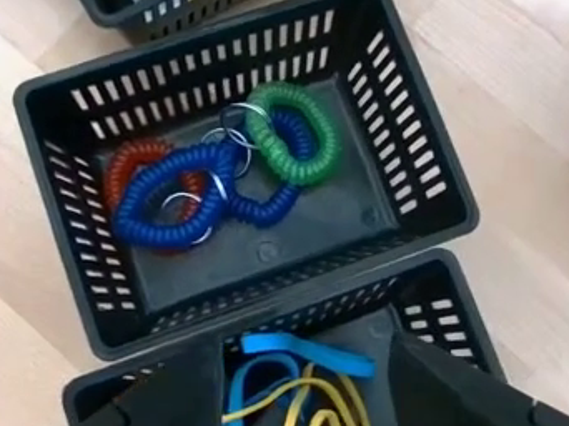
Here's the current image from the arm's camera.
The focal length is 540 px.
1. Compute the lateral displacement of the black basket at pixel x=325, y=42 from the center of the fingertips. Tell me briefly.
1.7 cm to the right, approximately.
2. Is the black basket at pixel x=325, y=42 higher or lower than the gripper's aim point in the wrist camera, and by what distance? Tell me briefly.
A correction of 6.4 cm up.
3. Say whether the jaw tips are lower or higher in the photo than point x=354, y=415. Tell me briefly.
The jaw tips are higher in the photo.
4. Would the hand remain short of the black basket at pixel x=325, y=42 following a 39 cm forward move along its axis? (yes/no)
No.
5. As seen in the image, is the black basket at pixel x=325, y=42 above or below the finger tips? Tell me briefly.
The black basket at pixel x=325, y=42 appears above the finger tips in the image.
